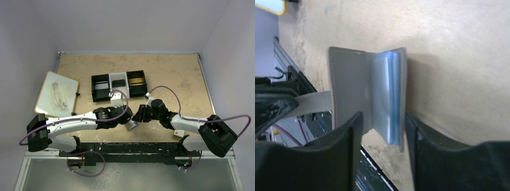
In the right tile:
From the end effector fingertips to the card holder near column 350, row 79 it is 5 cm.
